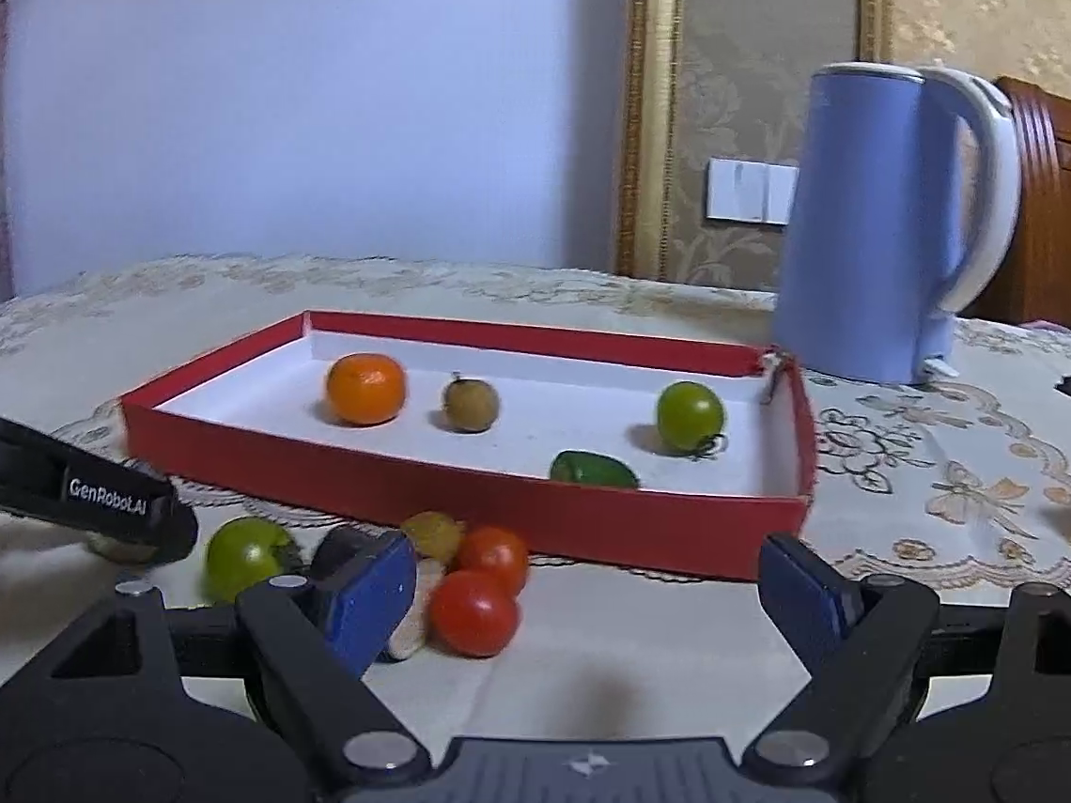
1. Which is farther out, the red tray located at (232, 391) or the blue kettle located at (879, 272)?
blue kettle
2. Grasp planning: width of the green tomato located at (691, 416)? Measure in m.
0.034
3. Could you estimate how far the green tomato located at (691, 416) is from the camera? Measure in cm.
33.7
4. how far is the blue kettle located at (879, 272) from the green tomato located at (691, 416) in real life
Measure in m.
0.218
